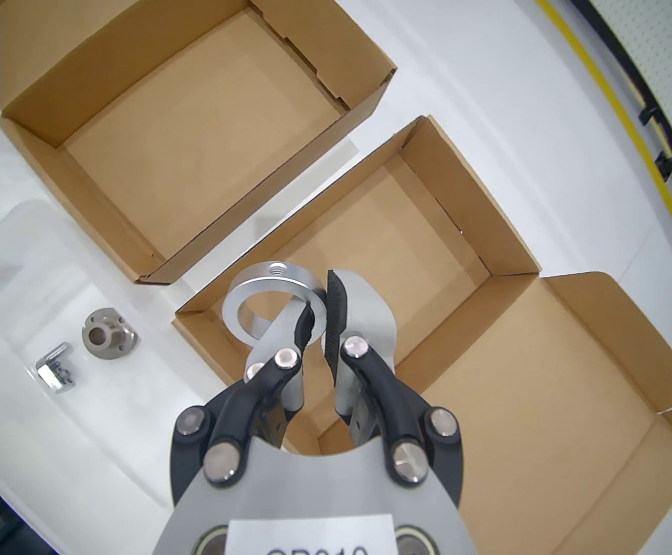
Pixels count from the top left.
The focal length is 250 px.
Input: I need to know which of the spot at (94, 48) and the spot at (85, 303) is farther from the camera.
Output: The spot at (85, 303), by depth.
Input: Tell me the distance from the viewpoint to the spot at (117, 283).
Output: Around 10.7 inches.
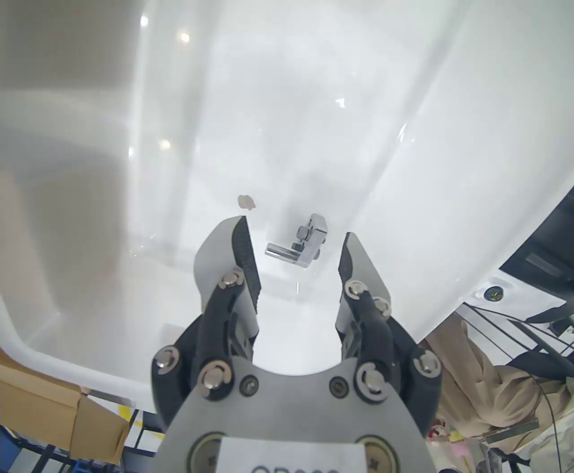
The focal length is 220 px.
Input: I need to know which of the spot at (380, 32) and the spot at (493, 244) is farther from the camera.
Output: The spot at (493, 244), by depth.
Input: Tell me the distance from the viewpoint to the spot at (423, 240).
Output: Around 7.0 inches.
